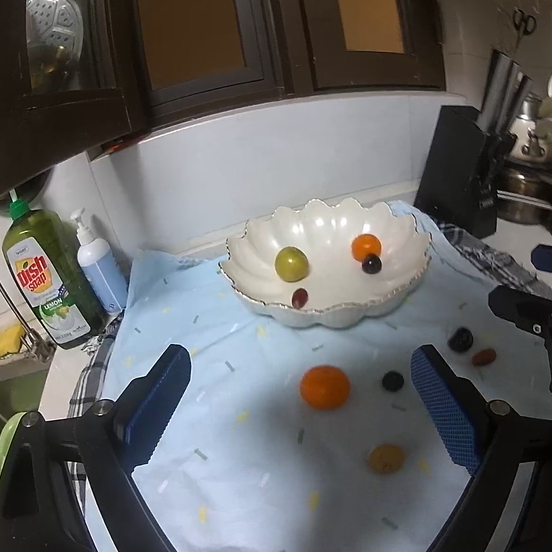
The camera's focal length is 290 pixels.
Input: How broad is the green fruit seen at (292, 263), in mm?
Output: 45 mm
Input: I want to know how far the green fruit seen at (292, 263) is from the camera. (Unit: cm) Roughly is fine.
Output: 40 cm
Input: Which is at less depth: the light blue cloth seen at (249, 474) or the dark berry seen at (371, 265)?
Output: the light blue cloth
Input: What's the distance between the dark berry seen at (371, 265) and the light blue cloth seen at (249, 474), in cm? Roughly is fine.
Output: 30 cm
